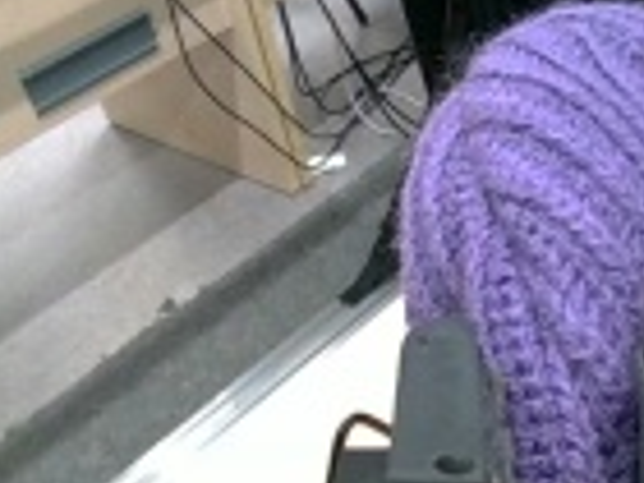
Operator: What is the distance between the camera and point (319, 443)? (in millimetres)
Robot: 472mm
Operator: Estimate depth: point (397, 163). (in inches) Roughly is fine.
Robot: 69in
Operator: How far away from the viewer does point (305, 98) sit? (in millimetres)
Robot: 1885mm
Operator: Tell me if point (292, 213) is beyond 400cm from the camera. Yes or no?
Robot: no
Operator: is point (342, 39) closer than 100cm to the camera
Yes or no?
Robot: no
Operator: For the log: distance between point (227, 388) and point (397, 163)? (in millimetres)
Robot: 553mm
